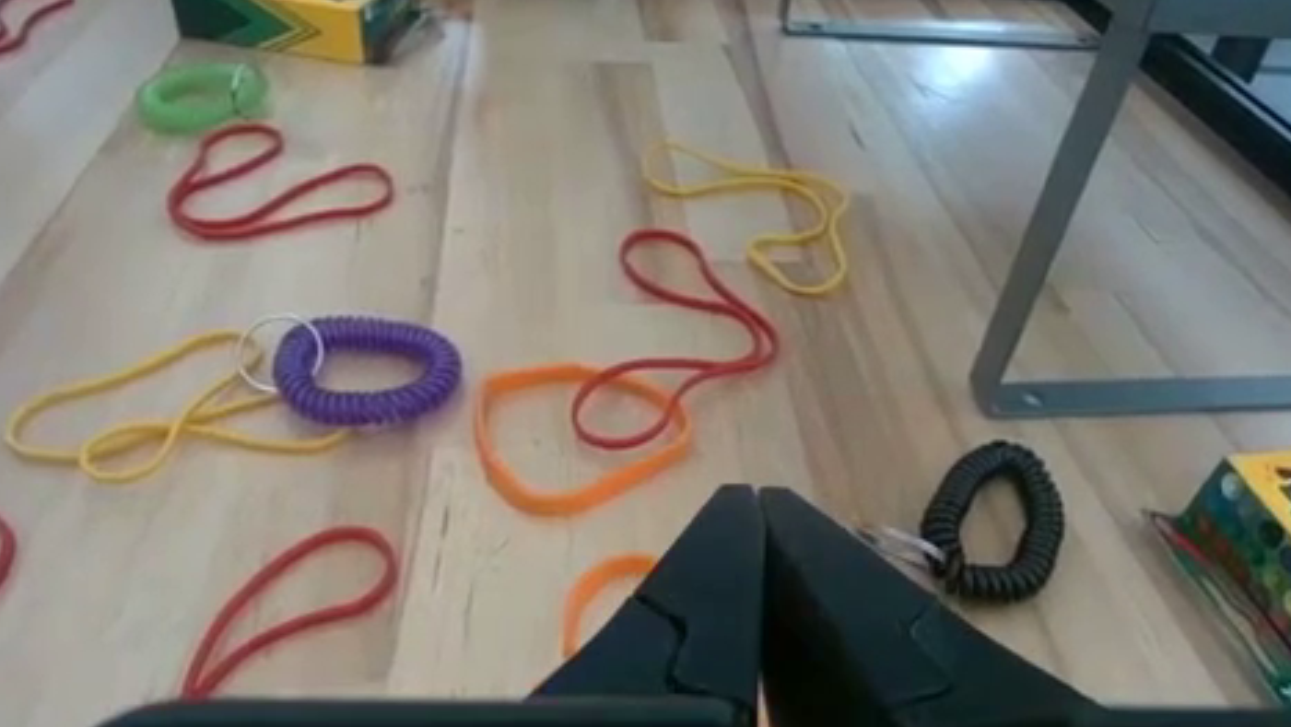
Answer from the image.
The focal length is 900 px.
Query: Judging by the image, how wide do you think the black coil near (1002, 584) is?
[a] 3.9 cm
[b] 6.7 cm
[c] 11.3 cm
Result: a
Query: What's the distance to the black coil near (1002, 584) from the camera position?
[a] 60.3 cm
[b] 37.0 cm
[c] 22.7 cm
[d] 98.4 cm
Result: c
